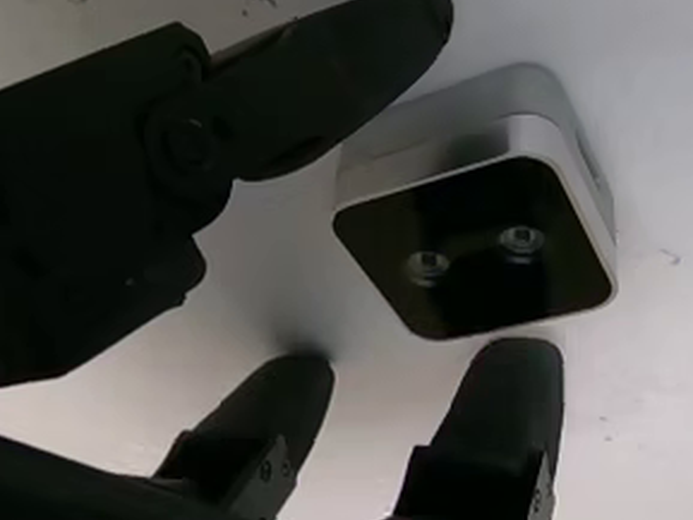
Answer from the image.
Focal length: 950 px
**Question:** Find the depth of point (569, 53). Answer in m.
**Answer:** It's roughly 0.155 meters from the lens.

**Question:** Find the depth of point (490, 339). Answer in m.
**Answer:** It's roughly 0.213 meters from the lens.

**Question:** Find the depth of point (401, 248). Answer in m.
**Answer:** It's roughly 0.164 meters from the lens.

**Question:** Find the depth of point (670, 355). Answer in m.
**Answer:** It's roughly 0.207 meters from the lens.

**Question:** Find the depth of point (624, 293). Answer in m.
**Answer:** It's roughly 0.195 meters from the lens.

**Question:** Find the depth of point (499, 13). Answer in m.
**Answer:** It's roughly 0.152 meters from the lens.

